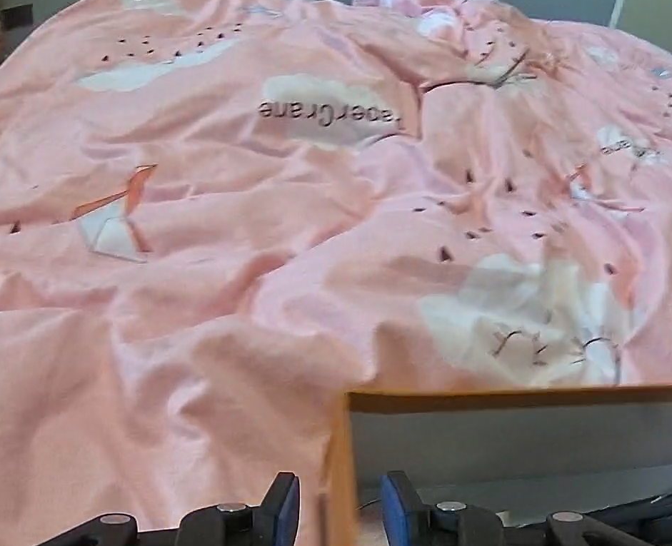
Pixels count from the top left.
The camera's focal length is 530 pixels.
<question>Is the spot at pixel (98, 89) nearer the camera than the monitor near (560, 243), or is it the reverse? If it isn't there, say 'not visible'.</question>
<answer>not visible</answer>
<question>Quick one: depth of the pink cloud-print duvet near (199, 203)? Answer in cm. Roughly is fine. If it isn't there, say 'not visible'.</question>
<answer>45 cm</answer>
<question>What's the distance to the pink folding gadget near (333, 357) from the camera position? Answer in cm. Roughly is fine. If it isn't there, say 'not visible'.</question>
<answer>not visible</answer>
